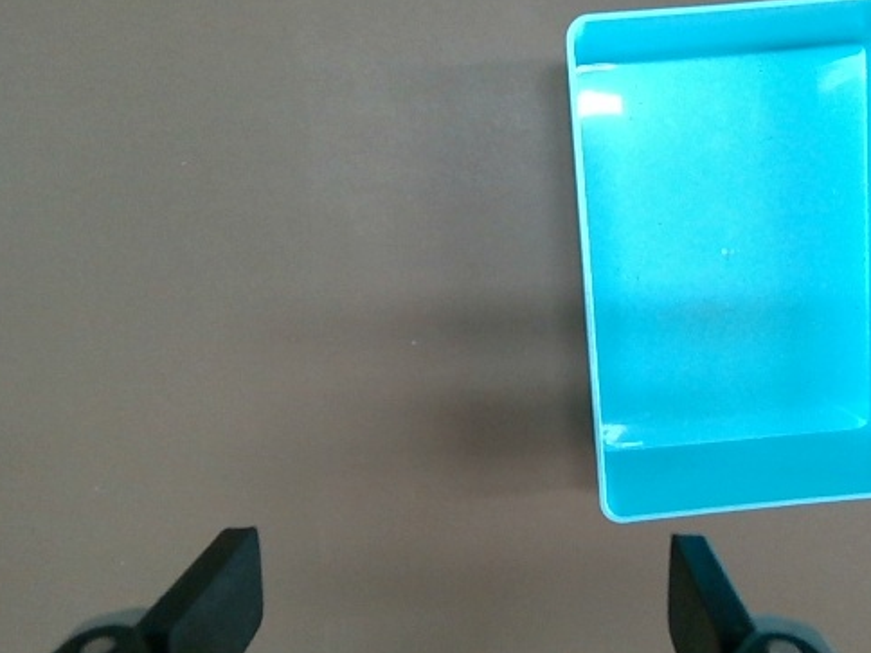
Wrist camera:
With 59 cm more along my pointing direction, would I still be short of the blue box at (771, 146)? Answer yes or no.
no
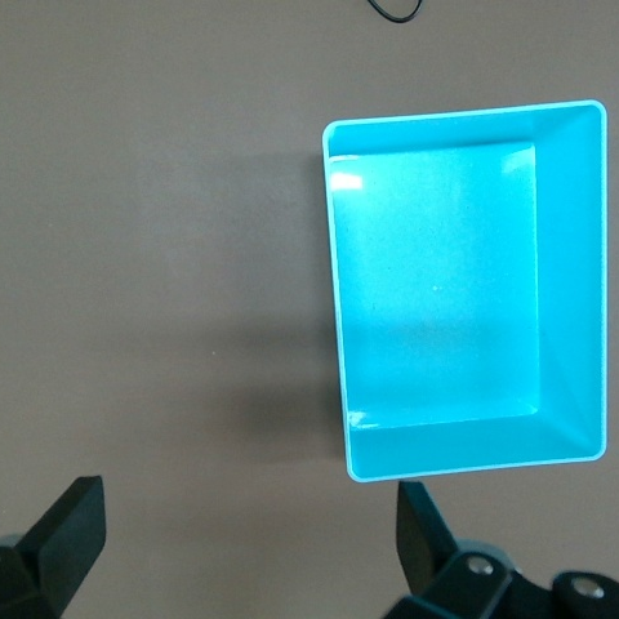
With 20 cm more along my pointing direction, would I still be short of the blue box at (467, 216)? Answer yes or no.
yes
